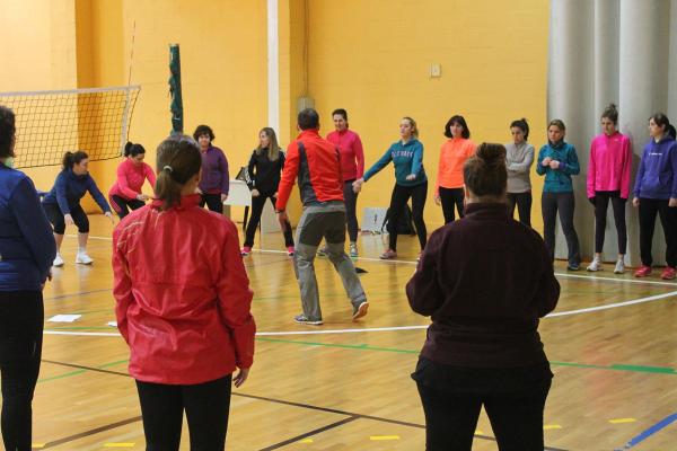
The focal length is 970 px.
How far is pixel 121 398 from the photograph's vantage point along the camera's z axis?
233 inches

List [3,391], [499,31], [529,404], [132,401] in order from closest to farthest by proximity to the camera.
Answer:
[529,404] → [3,391] → [132,401] → [499,31]

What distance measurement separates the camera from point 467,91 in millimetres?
14836

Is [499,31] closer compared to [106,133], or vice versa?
[499,31]

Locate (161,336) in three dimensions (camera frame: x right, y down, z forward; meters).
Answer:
(-0.61, 0.38, 3.33)

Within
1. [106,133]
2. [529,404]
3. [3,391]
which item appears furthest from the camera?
[106,133]

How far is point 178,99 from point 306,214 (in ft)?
4.87

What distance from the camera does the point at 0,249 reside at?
420 cm

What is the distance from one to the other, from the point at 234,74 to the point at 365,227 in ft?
13.1

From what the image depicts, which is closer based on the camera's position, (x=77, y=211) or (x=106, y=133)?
(x=77, y=211)

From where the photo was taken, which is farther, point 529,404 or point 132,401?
point 132,401

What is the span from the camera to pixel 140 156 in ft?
40.5

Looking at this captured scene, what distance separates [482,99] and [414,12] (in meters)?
1.86

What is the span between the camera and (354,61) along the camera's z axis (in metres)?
16.1

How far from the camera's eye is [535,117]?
14125mm

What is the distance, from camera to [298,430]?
521cm

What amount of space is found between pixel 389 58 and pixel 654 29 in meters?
5.44

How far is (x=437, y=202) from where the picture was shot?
1205cm

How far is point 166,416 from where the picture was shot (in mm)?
3340

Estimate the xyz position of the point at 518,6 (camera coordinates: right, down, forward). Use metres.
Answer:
(2.64, -3.22, 14.21)

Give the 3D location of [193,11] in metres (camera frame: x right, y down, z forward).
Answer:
(-2.70, -3.98, 18.02)

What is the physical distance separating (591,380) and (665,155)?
16.7ft

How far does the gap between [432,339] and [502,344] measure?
0.24 meters
